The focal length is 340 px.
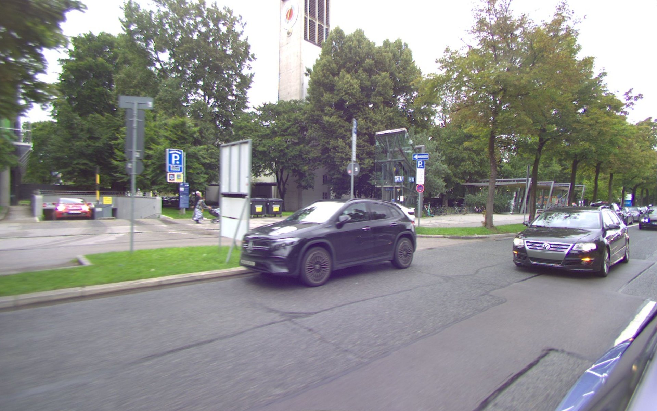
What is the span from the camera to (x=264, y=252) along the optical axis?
20.0ft

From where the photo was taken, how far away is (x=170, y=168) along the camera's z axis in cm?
2281

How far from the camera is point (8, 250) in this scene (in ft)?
32.7

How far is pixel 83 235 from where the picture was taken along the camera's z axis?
13599 mm

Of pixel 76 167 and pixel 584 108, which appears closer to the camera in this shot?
pixel 584 108

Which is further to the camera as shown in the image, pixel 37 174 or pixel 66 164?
pixel 37 174

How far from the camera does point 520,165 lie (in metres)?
61.6

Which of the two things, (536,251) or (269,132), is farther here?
(269,132)

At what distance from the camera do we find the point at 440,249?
10.9m

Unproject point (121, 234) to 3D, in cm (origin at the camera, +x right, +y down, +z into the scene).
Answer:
(-841, 133, 1414)

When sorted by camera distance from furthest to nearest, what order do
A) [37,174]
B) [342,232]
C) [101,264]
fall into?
[37,174] → [101,264] → [342,232]

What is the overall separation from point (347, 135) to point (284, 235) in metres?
27.7

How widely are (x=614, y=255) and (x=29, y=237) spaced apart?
59.2 feet

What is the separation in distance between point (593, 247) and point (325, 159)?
29.9 meters

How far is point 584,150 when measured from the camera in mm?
24959

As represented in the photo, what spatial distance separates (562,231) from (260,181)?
151 ft

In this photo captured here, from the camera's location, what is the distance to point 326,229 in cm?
639

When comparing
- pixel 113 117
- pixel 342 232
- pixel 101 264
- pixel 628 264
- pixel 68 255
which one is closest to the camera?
pixel 342 232

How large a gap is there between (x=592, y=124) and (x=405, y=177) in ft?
45.1

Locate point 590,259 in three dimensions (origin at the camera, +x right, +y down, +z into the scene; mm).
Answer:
(5420, 1130, 6905)

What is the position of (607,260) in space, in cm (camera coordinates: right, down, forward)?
(602, 121, 720)

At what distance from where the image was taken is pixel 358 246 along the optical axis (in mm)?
6894

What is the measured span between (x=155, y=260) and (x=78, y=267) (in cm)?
143
